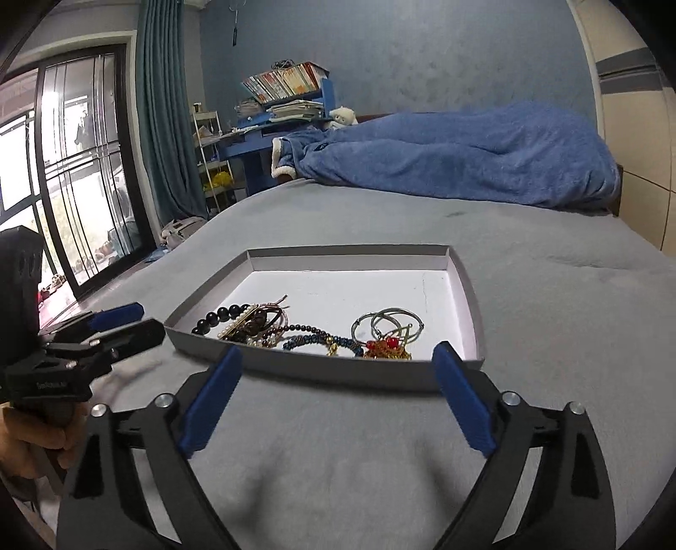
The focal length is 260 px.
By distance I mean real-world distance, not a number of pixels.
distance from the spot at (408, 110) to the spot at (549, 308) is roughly 162.4 centimeters
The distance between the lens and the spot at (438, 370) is 9.9 centimeters.
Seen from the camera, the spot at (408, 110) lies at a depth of 138.1 centimeters.
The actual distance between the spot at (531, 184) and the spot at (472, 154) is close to 23.2 centimeters.
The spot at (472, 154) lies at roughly 73.6 centimeters from the camera.
